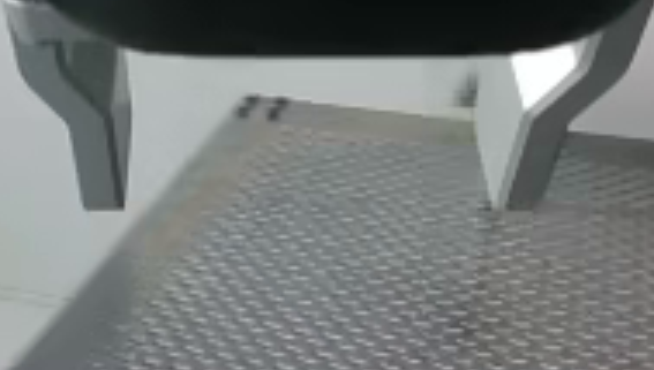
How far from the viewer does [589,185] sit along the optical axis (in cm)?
87.5

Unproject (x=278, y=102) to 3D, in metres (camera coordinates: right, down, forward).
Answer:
(-0.047, -0.080, 1.014)

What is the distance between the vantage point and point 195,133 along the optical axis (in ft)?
5.249

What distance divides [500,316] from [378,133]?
0.948 ft

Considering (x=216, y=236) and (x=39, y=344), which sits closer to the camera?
(x=39, y=344)

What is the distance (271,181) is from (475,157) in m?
0.180

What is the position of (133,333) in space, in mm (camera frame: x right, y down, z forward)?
(-125, 96, 672)

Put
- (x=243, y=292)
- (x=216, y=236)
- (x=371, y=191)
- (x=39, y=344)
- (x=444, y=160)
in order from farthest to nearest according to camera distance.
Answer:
(x=444, y=160), (x=371, y=191), (x=216, y=236), (x=243, y=292), (x=39, y=344)

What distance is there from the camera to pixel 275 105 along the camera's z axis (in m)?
1.002

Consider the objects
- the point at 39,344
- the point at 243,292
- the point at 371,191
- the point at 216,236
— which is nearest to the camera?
the point at 39,344

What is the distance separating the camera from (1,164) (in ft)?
5.684

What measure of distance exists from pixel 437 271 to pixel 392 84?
0.742m

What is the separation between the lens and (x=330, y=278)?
73.9 cm

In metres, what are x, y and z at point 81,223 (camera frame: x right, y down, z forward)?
(-0.414, 0.065, 1.746)

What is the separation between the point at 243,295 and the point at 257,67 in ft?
2.761

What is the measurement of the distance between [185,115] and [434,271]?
0.902m

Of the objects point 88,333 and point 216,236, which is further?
point 216,236

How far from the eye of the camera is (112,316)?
0.689 meters

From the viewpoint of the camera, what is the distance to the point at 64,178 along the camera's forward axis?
1.711 m

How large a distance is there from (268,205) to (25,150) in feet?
3.240

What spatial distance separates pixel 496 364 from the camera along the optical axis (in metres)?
0.662

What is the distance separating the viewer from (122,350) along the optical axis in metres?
0.657

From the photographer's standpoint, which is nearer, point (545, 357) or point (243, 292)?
point (545, 357)
